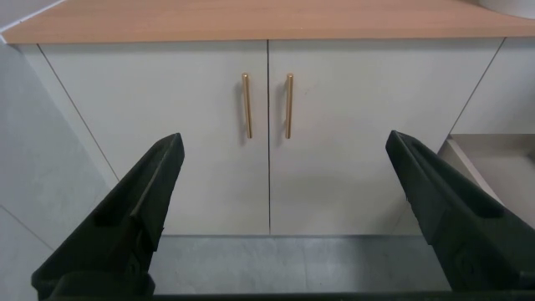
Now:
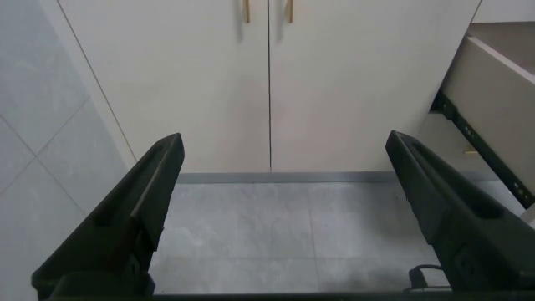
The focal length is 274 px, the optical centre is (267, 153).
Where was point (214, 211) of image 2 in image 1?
[217, 266]
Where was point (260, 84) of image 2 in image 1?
[260, 173]
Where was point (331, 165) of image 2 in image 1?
[325, 228]
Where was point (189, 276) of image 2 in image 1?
out of view
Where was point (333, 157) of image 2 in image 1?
[327, 222]
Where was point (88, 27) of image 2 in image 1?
[105, 135]
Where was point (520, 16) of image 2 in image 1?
[492, 128]
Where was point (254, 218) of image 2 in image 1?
[254, 274]
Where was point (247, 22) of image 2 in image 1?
[248, 135]
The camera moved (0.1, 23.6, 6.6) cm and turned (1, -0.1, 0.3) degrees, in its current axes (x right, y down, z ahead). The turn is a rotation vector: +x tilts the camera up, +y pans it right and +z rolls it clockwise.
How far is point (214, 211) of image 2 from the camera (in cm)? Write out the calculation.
Match in image 1: (217, 266)
Lens distortion: small
Without the rotation = (217, 266) rotated by (-1, 0.1, -0.3) degrees = (218, 272)
Parallax in y = 272 − 211 = 61 px
Pixels from centre = 272 − 153 = 119 px
Depth = (focal length × move down − pixels from centre × move ahead) ÷ parallax = (274 × 23.6 − 119 × 6.6) ÷ 61 = (6466.4 − 785.4) ÷ 61 = 5681 ÷ 61 = 93.1 cm
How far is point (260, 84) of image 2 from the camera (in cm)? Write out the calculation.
Match in image 1: (260, 173)
Lens distortion: small
Without the rotation = (260, 173) rotated by (-1, 0.1, -0.3) degrees = (261, 178)
Parallax in y = 178 − 84 = 94 px
Pixels from centre = 178 − 153 = 25 px
Depth = (focal length × move down − pixels from centre × move ahead) ÷ parallax = (274 × 23.6 − 25 × 6.6) ÷ 94 = (6466.4 − 165) ÷ 94 = 6301.4 ÷ 94 = 67.0 cm
